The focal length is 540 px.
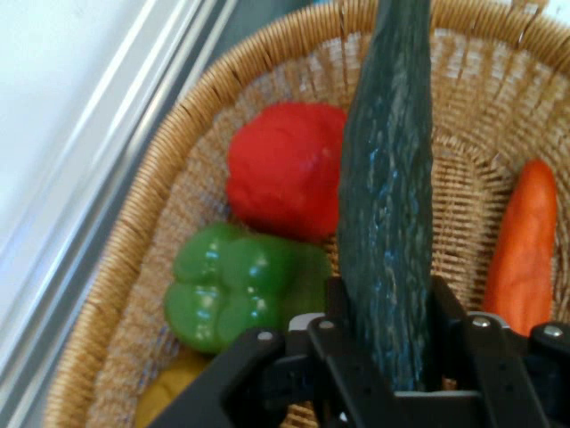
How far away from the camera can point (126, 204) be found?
280 mm

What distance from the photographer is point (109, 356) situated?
273mm

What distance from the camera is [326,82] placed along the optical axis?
0.327m

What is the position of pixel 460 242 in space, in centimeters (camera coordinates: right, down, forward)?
(9.8, 1.6, 30.4)

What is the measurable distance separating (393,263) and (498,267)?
0.463 ft

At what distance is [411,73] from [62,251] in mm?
310

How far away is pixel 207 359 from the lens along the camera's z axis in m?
0.262

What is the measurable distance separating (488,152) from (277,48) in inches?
5.40

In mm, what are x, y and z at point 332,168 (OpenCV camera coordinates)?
(24, -23, 274)

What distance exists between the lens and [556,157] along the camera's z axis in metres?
0.298

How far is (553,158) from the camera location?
0.298 metres

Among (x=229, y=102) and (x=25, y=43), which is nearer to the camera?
(x=229, y=102)

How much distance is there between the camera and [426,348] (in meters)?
0.152

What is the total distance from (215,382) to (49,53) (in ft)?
1.419

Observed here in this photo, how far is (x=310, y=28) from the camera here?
30.6 cm

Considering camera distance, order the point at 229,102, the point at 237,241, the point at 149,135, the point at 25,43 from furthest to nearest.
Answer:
the point at 25,43, the point at 149,135, the point at 229,102, the point at 237,241

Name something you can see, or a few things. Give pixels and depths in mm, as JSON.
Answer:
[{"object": "green pepper", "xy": [241, 285], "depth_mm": 242}, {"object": "red tomato", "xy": [285, 165], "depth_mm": 273}, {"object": "orange carrot", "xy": [526, 250], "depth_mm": 270}, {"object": "wicker basket", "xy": [178, 124], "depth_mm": 296}, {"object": "dark green cucumber", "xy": [387, 178], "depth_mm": 156}]
